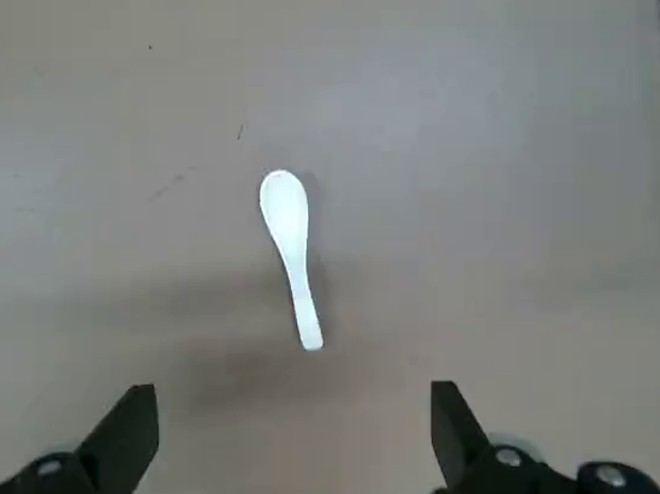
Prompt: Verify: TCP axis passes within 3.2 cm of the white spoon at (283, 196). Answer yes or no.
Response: No.

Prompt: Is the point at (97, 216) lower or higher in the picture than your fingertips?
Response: Higher.

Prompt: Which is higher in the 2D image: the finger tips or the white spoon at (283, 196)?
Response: The white spoon at (283, 196).

